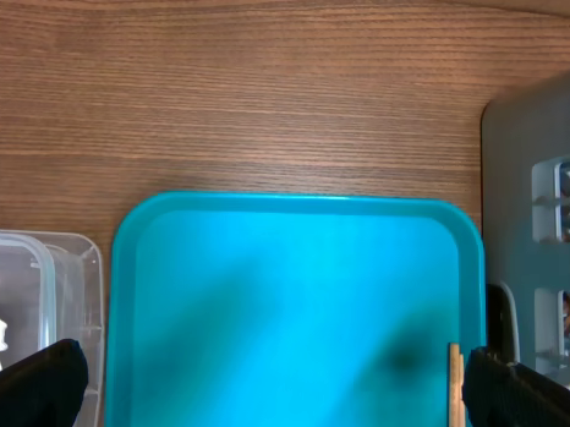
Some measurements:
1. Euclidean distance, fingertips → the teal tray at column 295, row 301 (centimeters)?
About 23.0 centimeters straight-line.
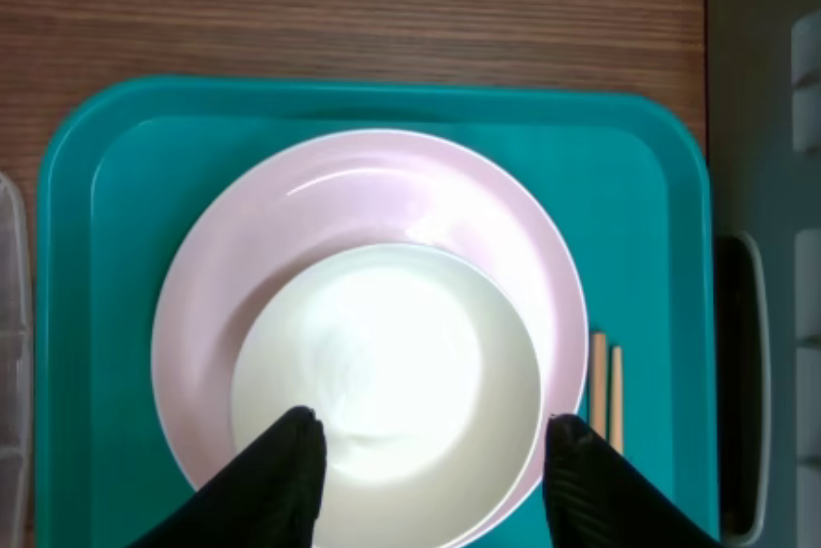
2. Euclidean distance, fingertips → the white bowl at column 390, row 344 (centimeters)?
About 17.9 centimeters straight-line.
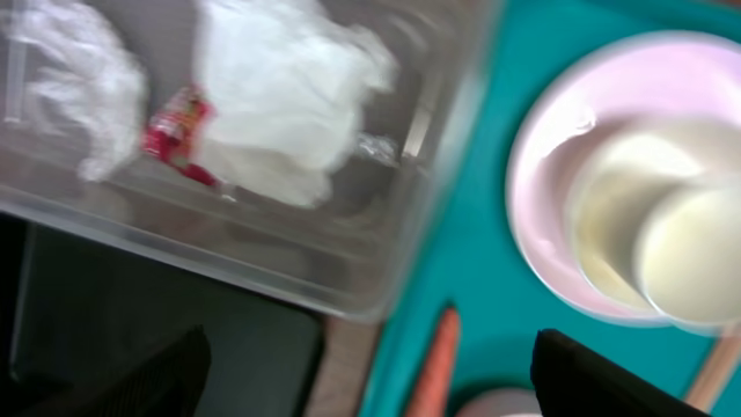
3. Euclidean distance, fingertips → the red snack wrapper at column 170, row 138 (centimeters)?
About 20.5 centimeters straight-line.
